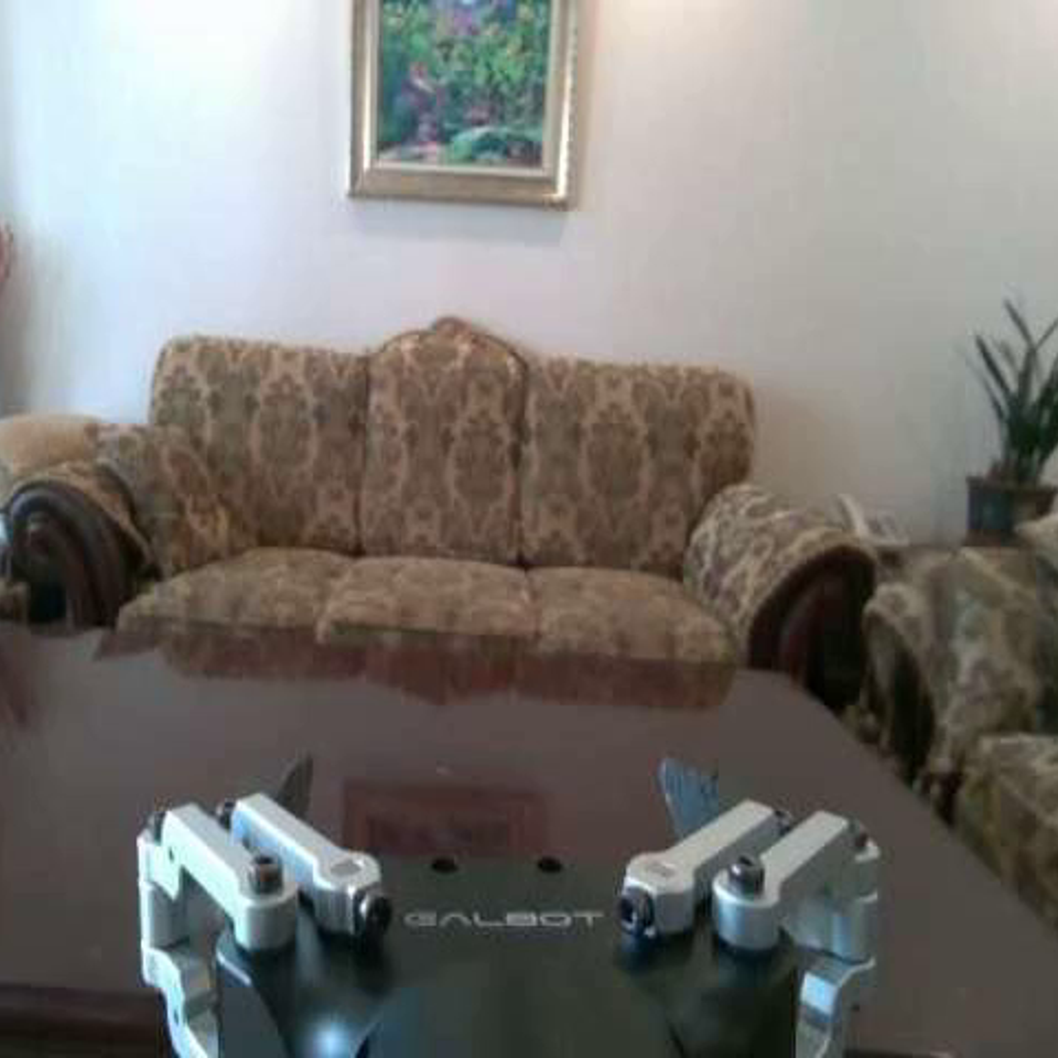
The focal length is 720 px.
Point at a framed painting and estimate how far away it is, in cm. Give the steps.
Location: (463, 82)
Opposite edges: (354, 100), (572, 103)
Span in the image = √((572 - 354)² + (103 - 100)²) = 218 px
Real span ≈ 79.6 cm
Depth = focal length · real span / span in the image = 720 · 79.6 / 218 = 262.9 cm
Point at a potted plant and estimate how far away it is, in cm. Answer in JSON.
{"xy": [1041, 395], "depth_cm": 242.7}
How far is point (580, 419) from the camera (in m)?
2.431
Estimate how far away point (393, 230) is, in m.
2.711
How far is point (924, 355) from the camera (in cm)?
265.1
